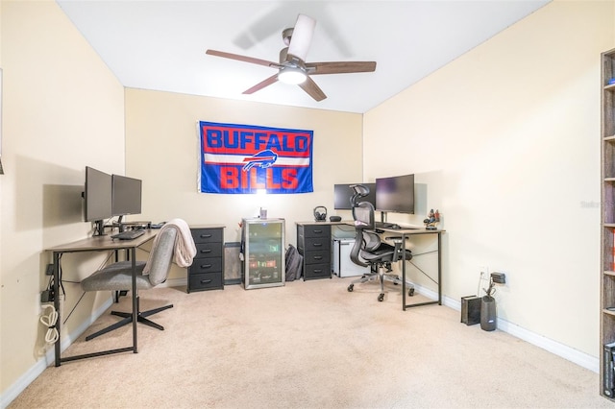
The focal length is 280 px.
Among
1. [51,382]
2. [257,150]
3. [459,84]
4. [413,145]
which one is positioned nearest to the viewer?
[51,382]

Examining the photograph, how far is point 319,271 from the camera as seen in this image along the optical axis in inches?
167

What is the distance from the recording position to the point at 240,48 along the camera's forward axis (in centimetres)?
278

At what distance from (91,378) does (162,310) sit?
1.13m

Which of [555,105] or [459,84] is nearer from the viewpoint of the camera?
[555,105]

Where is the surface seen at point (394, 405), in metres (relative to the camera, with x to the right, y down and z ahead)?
(0.49, 1.13, 1.57)

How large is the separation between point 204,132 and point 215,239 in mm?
1586

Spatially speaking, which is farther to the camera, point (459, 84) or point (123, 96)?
point (123, 96)

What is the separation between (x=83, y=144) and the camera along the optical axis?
2.55m

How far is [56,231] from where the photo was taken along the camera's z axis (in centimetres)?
211

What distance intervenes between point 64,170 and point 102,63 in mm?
1486

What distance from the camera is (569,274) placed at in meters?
2.04

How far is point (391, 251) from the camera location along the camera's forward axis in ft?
11.3

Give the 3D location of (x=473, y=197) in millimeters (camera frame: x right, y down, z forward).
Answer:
(1678, -73, 2826)

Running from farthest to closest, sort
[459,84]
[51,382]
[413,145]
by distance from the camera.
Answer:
[413,145] → [459,84] → [51,382]

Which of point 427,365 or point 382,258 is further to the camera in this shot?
point 382,258

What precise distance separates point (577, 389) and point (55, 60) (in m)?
4.22

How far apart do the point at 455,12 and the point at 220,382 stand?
325cm

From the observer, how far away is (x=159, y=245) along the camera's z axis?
2.29 metres

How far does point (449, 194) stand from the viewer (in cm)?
312

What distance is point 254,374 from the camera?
1869mm

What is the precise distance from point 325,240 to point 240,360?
7.95 feet

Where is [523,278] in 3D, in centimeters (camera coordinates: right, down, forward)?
(183, 63, 236)
